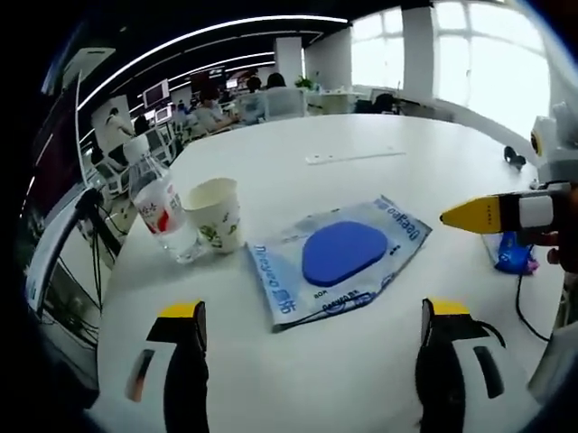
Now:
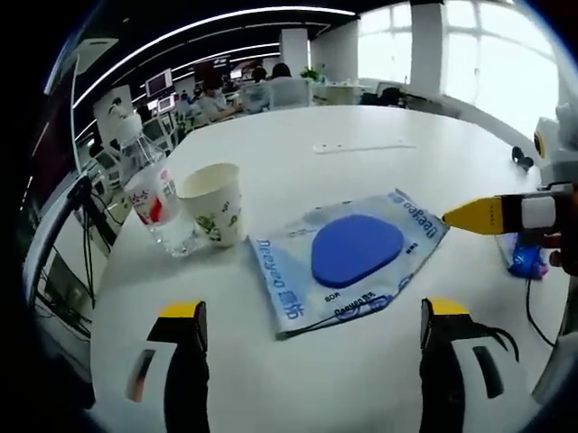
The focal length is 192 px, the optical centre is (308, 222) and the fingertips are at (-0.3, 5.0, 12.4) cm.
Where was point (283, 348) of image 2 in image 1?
[278, 340]
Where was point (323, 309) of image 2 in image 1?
[313, 305]
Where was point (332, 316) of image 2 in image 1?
[321, 310]
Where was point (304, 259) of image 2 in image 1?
[296, 262]
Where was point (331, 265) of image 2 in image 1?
[321, 267]
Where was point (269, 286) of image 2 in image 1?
[265, 286]
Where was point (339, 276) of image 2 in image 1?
[327, 276]
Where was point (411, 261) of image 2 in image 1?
[394, 261]
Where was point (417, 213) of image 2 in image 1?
[400, 217]
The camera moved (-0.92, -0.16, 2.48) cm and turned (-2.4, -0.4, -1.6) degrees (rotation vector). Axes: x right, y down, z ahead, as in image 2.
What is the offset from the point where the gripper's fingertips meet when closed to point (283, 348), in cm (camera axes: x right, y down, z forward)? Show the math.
In image 1: (278, 340)
Lens distortion: too large to triangulate
Depth ≈ 13.4 cm
Right of the camera ≈ -2.1 cm
Down from the camera ≈ 10.5 cm
From the fingertips = (right, down, depth) − fingertips = (-2.1, 10.5, 13.4) − (-0.3, 5.0, 12.4) = (-1.8, 5.5, 1.0) cm
Between the fingers? no
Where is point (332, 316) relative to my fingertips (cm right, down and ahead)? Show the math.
In image 1: (321, 310)
Lens distortion: too large to triangulate
Depth ≈ 14.7 cm
Right of the camera ≈ 2.1 cm
Down from the camera ≈ 7.9 cm
From the fingertips = (right, down, depth) − fingertips = (2.1, 7.9, 14.7) − (-0.3, 5.0, 12.4) = (2.4, 2.9, 2.3) cm
Between the fingers? no
